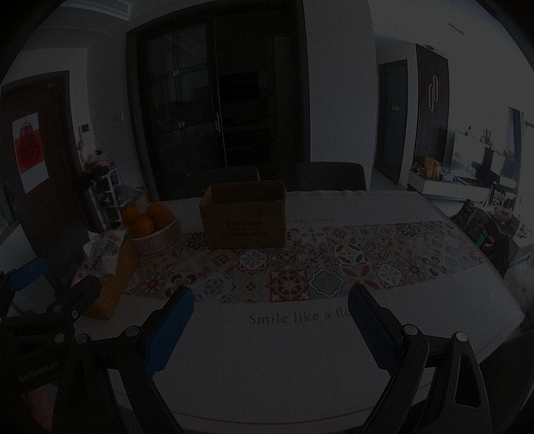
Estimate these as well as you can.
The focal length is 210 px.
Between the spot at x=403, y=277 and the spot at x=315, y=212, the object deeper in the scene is the spot at x=315, y=212.
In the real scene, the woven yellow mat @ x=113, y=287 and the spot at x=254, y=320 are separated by 386 millimeters, point to point.
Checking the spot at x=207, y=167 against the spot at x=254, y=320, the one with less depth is the spot at x=254, y=320.
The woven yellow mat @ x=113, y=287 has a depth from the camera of 416 millimeters.
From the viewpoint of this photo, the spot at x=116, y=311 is 399 millimeters away.
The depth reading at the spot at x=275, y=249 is 591 millimeters.
